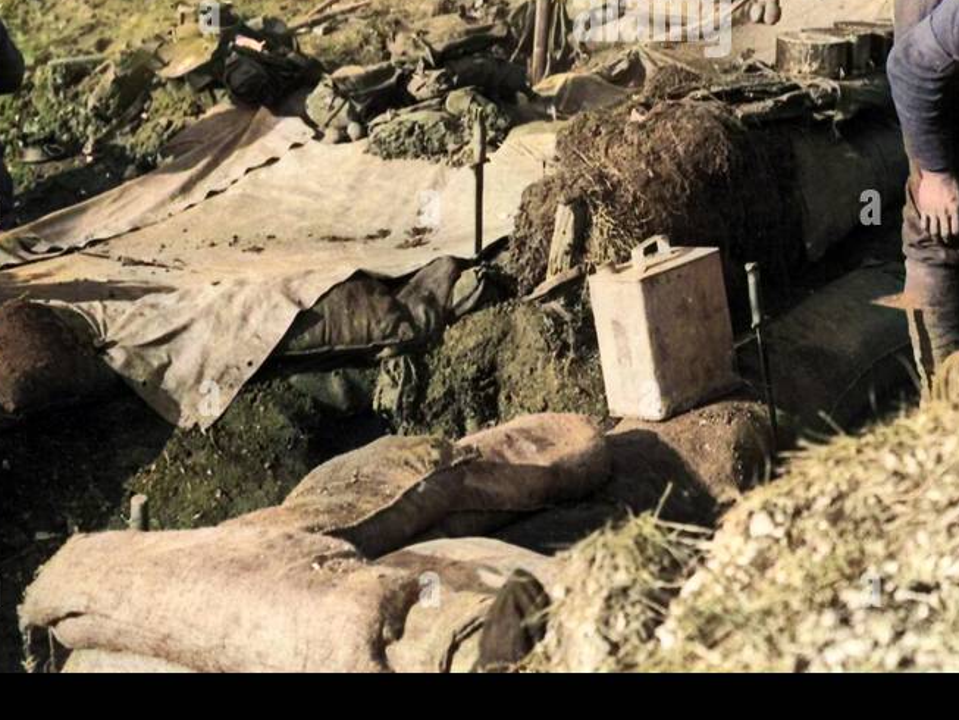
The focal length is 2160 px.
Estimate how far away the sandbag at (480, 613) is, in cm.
471.9
